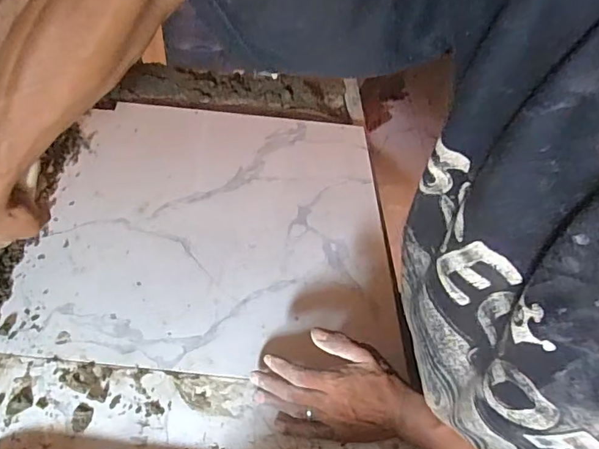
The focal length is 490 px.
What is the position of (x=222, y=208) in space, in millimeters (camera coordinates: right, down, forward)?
(-116, -22, 703)

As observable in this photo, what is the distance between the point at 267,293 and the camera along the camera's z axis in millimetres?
615

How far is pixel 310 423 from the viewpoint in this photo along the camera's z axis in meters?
0.49

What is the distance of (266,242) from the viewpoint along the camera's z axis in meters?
0.68

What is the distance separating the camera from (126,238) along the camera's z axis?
2.067 ft

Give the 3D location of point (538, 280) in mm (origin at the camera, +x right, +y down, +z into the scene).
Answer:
(112, 28, 256)

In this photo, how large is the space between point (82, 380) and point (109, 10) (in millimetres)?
377

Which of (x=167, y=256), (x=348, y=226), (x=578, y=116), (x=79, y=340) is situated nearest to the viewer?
(x=578, y=116)

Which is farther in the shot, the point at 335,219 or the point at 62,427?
the point at 335,219

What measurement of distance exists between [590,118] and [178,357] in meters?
0.44

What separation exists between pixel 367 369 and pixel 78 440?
0.30 meters

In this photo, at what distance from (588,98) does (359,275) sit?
0.46 m

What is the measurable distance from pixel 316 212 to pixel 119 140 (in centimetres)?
33.0

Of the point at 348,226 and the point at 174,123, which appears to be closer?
the point at 348,226

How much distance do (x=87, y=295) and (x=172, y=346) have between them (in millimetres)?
128

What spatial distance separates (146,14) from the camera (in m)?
0.31

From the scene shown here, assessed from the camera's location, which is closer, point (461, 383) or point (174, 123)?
point (461, 383)

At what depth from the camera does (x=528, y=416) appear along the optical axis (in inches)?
11.46

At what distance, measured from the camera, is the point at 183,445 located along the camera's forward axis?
466mm

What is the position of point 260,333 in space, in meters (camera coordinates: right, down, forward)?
(-0.049, 0.131, 0.571)

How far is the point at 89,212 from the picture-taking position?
648mm

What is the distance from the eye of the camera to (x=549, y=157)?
245mm

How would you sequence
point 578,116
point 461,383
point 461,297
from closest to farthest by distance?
point 578,116
point 461,297
point 461,383
